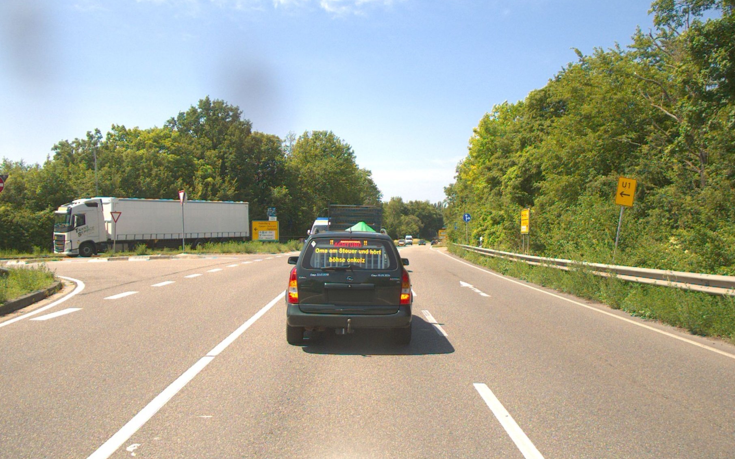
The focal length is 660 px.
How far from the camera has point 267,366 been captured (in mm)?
7167

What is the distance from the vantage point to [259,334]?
9201mm

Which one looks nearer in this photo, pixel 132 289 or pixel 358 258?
pixel 358 258

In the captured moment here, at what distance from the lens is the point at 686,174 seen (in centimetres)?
2317

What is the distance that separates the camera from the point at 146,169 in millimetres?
58609

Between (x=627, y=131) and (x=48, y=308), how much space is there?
67.1 feet

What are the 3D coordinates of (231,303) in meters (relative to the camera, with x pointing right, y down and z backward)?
(-2.70, 1.40, -13.05)

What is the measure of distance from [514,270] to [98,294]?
14.1 meters

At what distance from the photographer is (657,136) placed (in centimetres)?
2289

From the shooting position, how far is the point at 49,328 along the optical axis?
9616 mm

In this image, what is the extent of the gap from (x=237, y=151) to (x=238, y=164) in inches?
88.1

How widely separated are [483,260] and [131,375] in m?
25.4

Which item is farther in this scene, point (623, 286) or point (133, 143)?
point (133, 143)

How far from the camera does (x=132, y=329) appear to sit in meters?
9.68

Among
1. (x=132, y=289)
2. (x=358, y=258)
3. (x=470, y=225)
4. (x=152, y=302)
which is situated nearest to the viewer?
(x=358, y=258)

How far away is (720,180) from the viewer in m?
18.4

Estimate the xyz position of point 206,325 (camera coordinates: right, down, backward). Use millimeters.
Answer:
(-2466, 1399, -10078)

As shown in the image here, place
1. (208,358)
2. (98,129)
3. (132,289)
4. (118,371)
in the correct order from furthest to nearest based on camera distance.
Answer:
1. (98,129)
2. (132,289)
3. (208,358)
4. (118,371)

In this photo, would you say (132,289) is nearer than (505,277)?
Yes

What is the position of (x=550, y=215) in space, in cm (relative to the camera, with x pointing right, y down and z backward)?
(701, -51, -2518)

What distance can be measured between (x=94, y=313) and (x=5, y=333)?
6.92 feet

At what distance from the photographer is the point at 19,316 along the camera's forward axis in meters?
11.0

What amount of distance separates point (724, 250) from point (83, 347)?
44.7 feet
